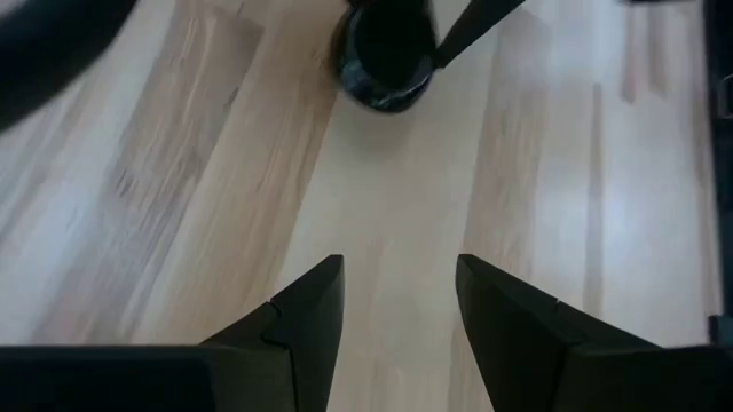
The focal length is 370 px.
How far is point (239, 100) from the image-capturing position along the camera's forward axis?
169mm

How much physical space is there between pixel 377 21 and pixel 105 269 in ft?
0.46

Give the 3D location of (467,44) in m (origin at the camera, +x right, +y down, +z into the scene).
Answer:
(0.042, -0.070, 0.157)

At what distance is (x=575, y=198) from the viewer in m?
0.24

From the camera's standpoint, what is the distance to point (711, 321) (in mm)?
266

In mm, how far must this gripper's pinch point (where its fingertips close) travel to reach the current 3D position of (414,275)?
75

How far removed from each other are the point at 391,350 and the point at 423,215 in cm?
6.8

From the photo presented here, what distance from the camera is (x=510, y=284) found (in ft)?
0.28

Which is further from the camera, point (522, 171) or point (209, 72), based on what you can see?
point (522, 171)

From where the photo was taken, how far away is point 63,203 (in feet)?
0.44

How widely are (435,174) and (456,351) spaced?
0.09m

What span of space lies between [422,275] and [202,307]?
0.329ft

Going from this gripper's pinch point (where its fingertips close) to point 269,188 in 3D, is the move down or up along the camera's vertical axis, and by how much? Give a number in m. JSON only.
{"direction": "up", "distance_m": 0.029}

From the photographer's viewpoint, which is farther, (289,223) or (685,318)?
(685,318)

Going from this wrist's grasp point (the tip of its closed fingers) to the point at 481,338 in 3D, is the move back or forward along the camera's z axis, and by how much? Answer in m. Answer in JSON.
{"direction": "back", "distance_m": 0.021}

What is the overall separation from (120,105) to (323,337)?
0.14m

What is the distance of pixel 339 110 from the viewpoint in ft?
0.61

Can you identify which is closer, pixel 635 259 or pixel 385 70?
pixel 385 70

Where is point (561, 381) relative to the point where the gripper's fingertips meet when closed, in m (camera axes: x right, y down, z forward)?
(0.021, 0.008, -0.051)

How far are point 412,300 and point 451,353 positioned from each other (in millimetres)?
33

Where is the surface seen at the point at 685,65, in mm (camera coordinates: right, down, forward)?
(290, -132, 336)

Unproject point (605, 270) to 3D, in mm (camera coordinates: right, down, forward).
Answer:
(152, 39, 236)

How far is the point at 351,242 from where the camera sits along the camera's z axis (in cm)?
17.4

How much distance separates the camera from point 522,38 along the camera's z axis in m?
0.26

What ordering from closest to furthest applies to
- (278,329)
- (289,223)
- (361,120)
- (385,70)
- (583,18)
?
(278,329)
(385,70)
(289,223)
(361,120)
(583,18)

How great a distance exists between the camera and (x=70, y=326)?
128 mm

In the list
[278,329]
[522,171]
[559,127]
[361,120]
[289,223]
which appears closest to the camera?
[278,329]
